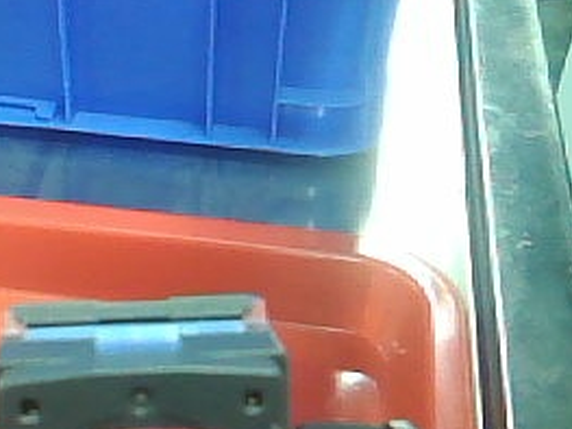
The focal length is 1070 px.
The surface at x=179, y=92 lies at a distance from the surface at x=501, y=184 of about 14.0 cm.
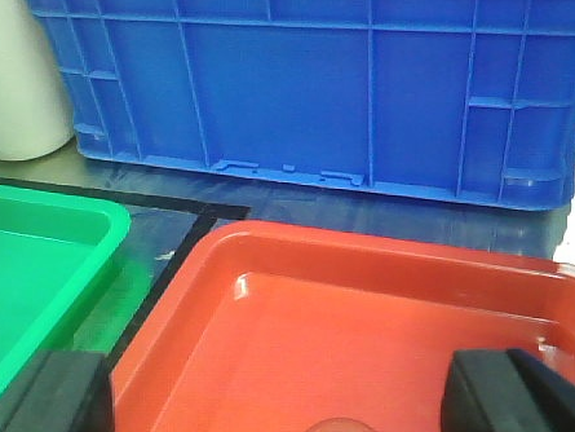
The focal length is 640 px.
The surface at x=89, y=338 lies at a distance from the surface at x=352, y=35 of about 25.9 cm.
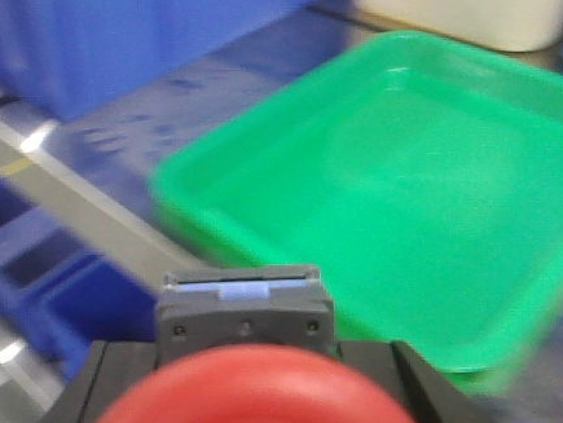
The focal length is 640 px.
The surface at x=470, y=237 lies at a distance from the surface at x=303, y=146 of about 15.5 cm.
